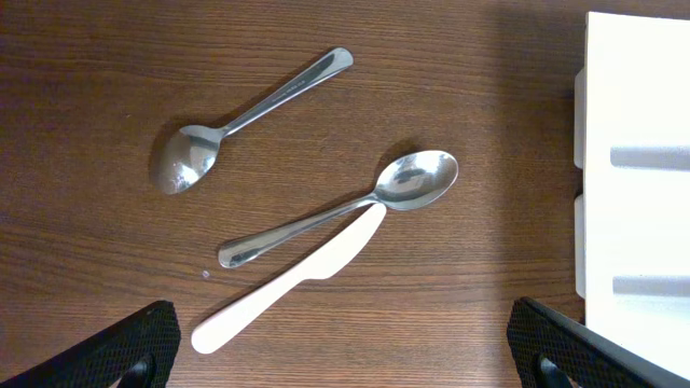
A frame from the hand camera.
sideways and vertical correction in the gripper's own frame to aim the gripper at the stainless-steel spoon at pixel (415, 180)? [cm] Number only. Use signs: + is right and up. [+5.5, -4.0]
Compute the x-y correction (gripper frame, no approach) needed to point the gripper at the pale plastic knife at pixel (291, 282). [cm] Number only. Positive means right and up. [-4.1, -10.6]
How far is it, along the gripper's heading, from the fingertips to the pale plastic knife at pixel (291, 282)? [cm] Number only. 14.0
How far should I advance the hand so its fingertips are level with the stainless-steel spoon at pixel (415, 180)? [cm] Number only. 18.4
